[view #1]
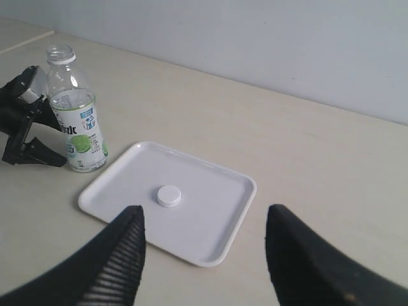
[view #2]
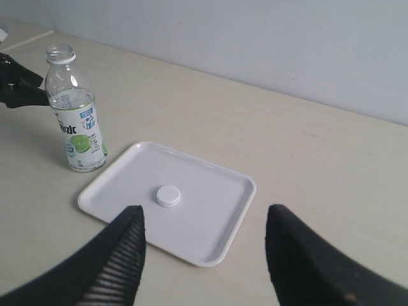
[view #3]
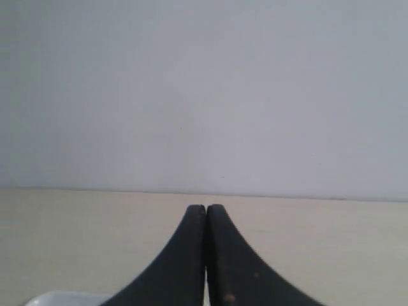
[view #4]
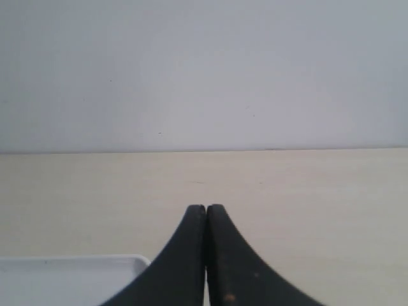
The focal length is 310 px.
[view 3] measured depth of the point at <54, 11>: 0.70 meters.
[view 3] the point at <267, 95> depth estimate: 0.67 meters.
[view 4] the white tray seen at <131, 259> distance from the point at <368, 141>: 0.59 meters.
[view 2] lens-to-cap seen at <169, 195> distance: 0.53 meters.
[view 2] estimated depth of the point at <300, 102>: 0.82 meters.
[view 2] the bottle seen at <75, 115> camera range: 0.49 meters.
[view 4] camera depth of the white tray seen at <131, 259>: 0.41 meters.
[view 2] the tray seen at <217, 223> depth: 0.51 meters.
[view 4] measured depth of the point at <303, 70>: 0.66 meters.
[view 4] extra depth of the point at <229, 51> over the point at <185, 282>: 0.58 meters.
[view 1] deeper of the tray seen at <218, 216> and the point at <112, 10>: The point at <112, 10>.
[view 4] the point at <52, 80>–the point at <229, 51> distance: 0.39 meters.
